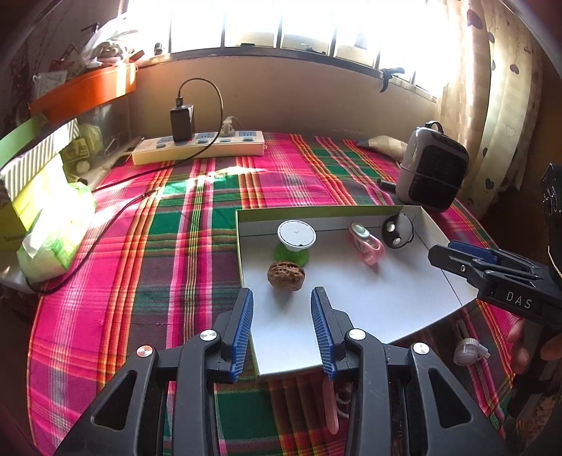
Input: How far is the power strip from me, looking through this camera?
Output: Looks like 35.3 cm.
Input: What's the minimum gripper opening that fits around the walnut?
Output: About 3.0 cm across.
